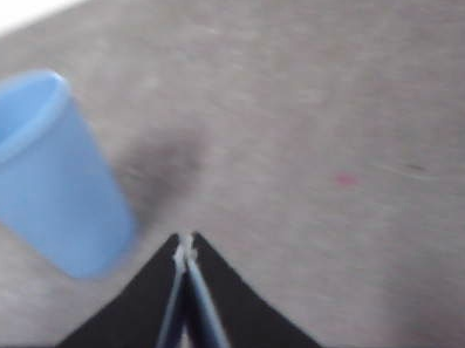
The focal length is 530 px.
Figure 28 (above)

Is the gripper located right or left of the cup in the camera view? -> right
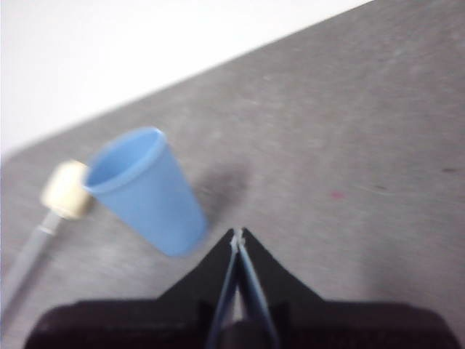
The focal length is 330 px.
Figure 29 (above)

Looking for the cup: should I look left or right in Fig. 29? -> left
